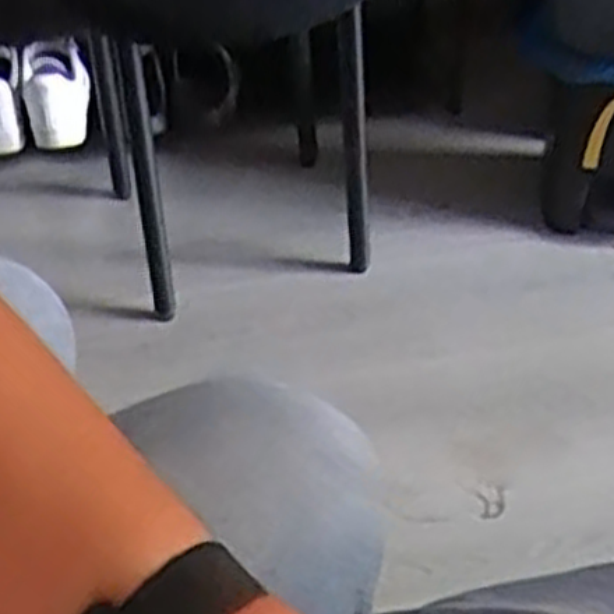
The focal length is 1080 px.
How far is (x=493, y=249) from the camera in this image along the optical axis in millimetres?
1441

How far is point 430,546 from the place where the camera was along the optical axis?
1153 millimetres

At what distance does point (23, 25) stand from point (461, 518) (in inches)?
39.03

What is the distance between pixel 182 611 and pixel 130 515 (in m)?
0.031

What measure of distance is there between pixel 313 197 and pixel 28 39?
498 mm

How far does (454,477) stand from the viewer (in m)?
1.198

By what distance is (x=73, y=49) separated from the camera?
64.98 inches

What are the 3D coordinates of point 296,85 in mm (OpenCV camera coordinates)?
(-16, -324, 1585)

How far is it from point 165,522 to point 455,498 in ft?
2.980

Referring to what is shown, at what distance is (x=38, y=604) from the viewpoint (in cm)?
29.0

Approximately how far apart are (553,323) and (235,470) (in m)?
0.970

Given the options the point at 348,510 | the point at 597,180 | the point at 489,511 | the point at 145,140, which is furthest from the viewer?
the point at 597,180

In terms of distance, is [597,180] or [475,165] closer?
[597,180]

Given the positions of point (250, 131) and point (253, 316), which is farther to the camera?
point (250, 131)

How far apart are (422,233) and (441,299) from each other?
0.434ft

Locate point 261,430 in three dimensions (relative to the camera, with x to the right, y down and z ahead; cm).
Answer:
(-1.9, 5.2, 45.4)

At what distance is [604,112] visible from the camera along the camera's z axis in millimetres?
1422

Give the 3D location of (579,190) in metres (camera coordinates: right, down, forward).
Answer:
(0.383, -0.164, 1.536)

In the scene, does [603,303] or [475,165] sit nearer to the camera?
[603,303]

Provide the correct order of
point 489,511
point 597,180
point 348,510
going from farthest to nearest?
point 597,180, point 489,511, point 348,510

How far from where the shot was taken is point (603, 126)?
145.8 centimetres

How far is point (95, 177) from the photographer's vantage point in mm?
1674

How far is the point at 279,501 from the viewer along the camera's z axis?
0.435m
